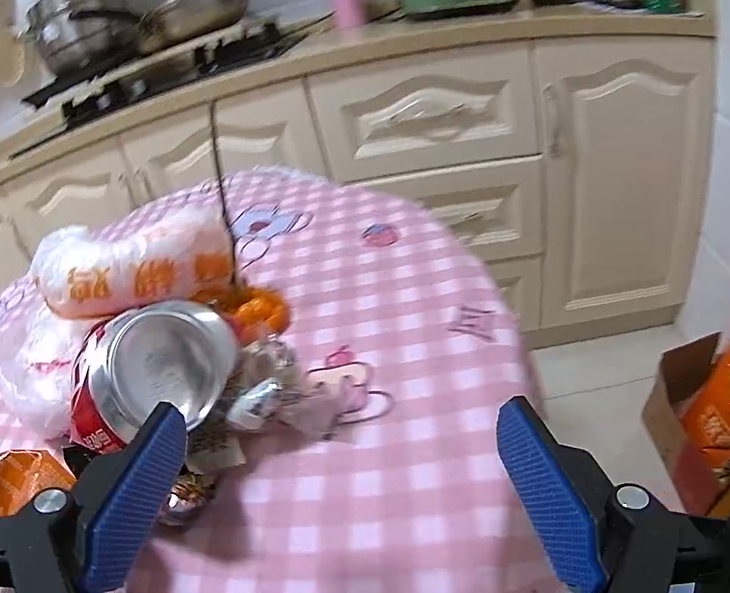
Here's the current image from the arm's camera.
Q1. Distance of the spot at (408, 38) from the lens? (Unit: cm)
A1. 70.1 cm

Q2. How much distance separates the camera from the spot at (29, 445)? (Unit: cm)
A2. 22.9 cm

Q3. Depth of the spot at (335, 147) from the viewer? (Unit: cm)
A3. 83.0 cm

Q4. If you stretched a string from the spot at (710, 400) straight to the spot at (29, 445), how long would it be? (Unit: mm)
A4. 979 mm

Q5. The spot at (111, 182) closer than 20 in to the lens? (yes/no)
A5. No

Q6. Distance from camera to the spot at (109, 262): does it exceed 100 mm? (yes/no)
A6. Yes

